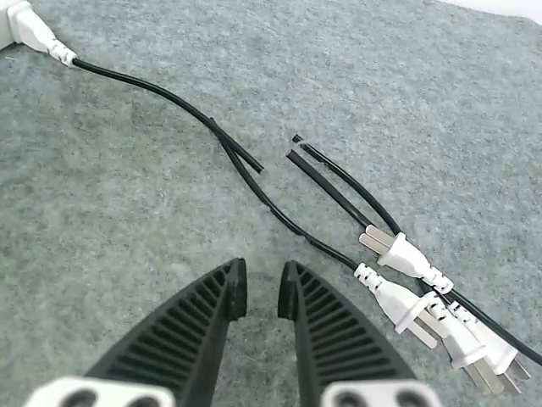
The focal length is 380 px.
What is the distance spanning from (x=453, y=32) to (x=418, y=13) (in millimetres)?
38

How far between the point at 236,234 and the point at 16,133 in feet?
0.407

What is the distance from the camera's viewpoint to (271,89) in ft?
0.860

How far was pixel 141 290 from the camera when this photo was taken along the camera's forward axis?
17.2 cm

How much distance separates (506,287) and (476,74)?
0.671ft

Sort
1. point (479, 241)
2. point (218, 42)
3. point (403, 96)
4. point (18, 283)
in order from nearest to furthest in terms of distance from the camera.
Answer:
point (18, 283) < point (479, 241) < point (218, 42) < point (403, 96)

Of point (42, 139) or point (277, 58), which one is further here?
point (277, 58)

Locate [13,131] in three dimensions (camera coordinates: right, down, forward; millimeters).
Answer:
(-136, -37, 196)

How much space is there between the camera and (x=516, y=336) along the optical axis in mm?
213

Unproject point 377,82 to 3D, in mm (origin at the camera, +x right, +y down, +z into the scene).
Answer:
(77, -94, 298)

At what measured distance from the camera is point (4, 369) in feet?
0.475

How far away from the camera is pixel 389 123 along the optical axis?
0.909ft

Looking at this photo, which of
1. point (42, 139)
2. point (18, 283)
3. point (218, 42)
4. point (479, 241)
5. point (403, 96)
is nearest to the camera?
point (18, 283)

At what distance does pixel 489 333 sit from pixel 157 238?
0.567 feet

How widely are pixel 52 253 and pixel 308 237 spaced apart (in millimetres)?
123

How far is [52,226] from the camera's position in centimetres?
17.6

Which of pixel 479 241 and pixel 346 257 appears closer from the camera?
pixel 346 257

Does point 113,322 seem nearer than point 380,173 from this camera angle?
Yes

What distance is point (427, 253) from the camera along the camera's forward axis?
0.226 m

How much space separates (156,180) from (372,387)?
0.160 metres

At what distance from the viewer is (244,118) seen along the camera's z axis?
0.795 ft

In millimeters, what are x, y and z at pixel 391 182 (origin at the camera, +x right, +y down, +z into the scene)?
(73, -14, 248)

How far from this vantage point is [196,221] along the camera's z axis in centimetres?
19.7
